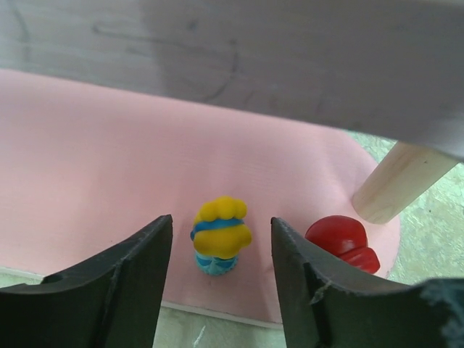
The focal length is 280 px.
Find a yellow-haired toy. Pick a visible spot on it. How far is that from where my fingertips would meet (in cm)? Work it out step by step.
Where the fingertips would meet: pixel (221, 223), depth ≈ 14.8 cm
Yellow-haired toy: pixel (220, 233), depth ≈ 13.3 cm
Ahead = object depth - fingertip depth = 13.3 - 14.8 = -1.5 cm
Right of the fingertips ≈ 0.0 cm
Down from the fingertips ≈ 0.3 cm
Total distance = √(ahead² + right² + down²) = √((-1.5)² + 0.0² + 0.3²) = 1.5 cm
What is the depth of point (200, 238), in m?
0.135
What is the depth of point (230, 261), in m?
0.162
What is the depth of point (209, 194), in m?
0.199
